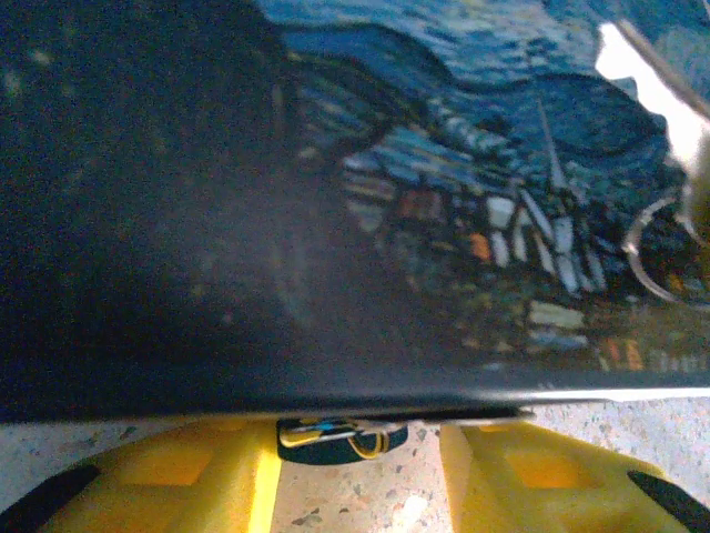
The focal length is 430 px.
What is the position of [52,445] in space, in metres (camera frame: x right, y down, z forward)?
(-0.058, 0.035, 0.082)

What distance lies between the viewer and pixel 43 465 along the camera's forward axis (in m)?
0.080

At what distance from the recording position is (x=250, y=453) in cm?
6.9

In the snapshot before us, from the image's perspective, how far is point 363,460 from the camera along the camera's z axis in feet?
0.350

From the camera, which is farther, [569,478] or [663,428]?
[663,428]

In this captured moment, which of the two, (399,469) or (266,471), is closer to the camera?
(266,471)

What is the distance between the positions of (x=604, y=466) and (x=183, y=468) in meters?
0.066

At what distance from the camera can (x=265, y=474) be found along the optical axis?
7.9cm

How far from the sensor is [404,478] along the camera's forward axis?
0.111m

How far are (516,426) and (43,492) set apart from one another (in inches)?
2.91

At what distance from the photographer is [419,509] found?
0.110 meters

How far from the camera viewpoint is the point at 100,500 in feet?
0.184

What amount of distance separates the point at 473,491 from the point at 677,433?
0.500ft

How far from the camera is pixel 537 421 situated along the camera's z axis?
5.46 inches

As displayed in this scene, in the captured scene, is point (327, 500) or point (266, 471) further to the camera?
point (327, 500)

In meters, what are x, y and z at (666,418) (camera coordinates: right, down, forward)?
(0.124, 0.061, 0.171)

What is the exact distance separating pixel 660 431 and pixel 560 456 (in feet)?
0.442

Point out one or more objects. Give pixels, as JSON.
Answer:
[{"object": "padlock", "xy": [333, 436]}, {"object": "thin metal ring", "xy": [628, 239]}]
